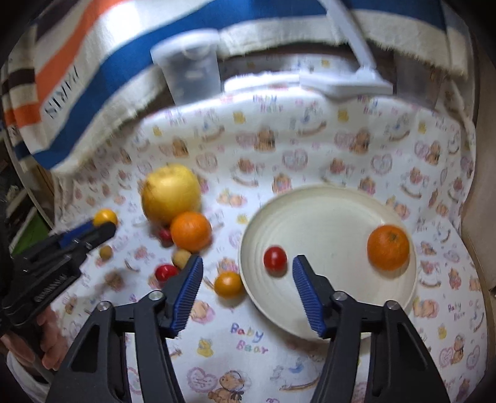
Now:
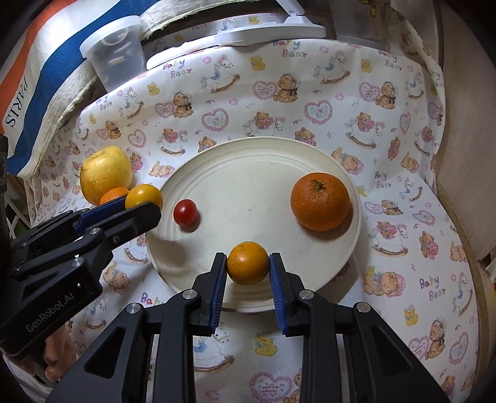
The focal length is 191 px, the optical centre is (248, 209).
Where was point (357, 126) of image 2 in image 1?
[409, 179]
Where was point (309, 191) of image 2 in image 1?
[387, 239]
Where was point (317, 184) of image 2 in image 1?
[392, 236]
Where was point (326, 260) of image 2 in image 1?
[394, 291]
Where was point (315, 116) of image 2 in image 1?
[378, 167]
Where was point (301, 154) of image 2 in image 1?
[368, 202]
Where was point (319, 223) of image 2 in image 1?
[391, 263]
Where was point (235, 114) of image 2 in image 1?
[314, 157]
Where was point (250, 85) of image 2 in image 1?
[333, 134]
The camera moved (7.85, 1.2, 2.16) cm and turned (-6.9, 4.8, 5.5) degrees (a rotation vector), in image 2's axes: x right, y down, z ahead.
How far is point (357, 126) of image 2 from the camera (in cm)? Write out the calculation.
Match in image 1: (409, 179)
Lens distortion: too large to triangulate
Depth ≈ 19.2 cm
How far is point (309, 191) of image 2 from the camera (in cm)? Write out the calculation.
Match in image 1: (387, 239)
Lens distortion: too large to triangulate
Depth ≈ 13.9 cm
